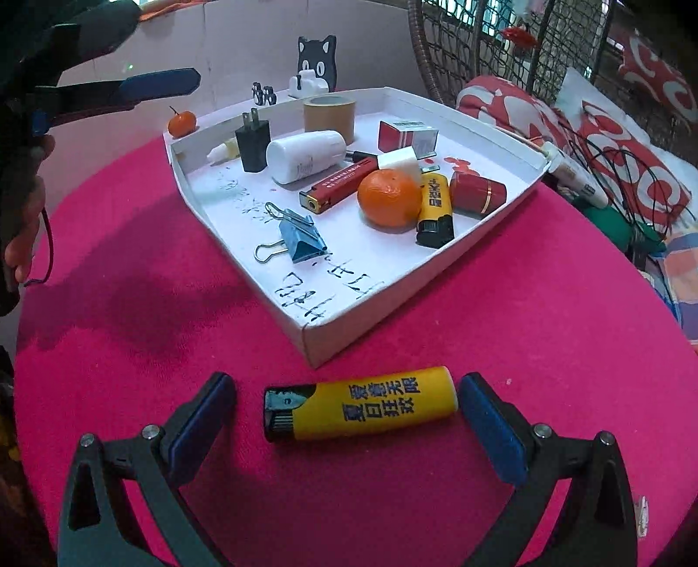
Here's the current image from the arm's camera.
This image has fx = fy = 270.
camera-to-point at (118, 263) distance ... 15.4 cm
distance to the point at (302, 210) minus distance to the point at (145, 441) ... 12.1 cm
range to the point at (326, 271) ... 14.6 cm
depth of the point at (262, 435) ... 9.8 cm
viewer distance to the point at (196, 194) ... 19.5 cm
the point at (411, 126) depth from viewpoint ... 20.5 cm
